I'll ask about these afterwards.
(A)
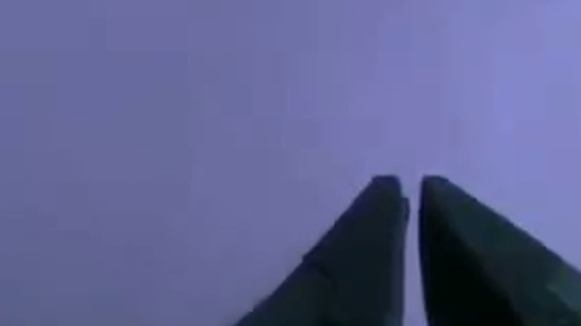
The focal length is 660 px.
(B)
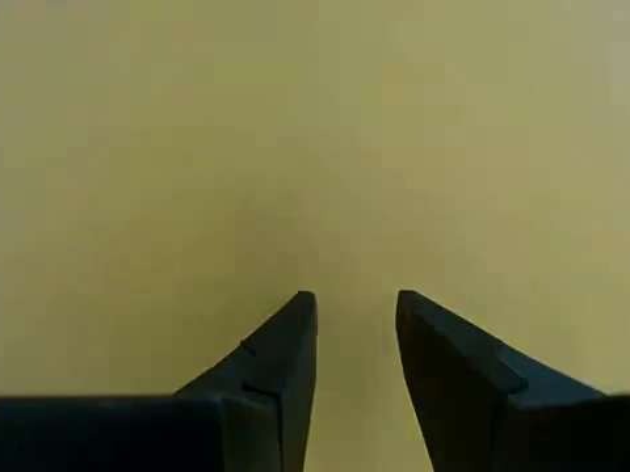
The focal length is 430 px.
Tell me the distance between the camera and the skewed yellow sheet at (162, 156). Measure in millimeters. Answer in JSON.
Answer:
{"estimate_mm": 108}
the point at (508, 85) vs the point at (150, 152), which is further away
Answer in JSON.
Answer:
{"estimate": "point at (508, 85)"}
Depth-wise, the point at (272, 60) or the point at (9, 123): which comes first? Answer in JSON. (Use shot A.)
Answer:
{"estimate": "point at (9, 123)"}
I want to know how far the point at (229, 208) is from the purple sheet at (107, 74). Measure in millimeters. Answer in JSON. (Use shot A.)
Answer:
{"estimate_mm": 37}
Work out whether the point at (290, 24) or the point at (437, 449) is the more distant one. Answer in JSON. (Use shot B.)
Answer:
{"estimate": "point at (290, 24)"}
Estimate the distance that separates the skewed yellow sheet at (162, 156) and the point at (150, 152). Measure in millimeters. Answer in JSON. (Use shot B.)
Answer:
{"estimate_mm": 3}
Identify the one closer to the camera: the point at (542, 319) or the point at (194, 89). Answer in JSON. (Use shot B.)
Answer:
{"estimate": "point at (194, 89)"}
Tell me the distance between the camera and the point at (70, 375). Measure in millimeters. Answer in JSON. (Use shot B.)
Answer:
{"estimate_mm": 100}
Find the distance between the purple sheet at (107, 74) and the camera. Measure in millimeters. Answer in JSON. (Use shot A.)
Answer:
{"estimate_mm": 138}
